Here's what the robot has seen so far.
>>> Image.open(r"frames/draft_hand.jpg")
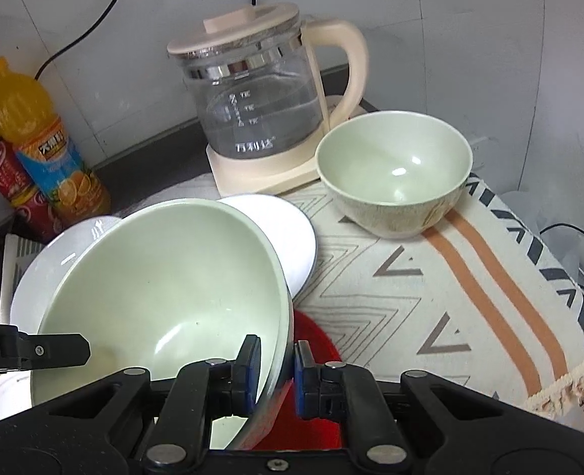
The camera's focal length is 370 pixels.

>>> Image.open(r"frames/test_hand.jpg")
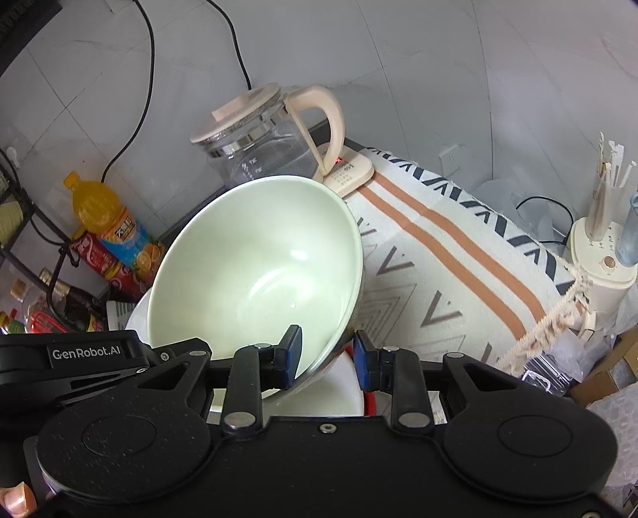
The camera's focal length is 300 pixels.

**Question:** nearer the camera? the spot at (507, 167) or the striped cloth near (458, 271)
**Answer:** The striped cloth near (458, 271)

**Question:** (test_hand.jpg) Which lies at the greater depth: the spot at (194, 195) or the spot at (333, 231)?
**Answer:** The spot at (194, 195)

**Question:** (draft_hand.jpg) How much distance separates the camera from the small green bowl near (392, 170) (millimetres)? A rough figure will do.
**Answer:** 404 mm

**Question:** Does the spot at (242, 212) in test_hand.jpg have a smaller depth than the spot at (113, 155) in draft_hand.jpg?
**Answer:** Yep

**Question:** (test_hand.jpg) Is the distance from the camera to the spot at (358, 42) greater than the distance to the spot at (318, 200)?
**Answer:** Yep

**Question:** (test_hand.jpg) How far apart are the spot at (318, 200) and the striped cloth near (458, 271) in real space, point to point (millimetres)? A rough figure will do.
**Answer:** 212 mm

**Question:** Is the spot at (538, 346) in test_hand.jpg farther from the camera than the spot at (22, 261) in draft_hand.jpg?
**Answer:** Nope

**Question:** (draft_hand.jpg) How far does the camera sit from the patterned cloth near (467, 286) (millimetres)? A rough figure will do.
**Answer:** 308 mm

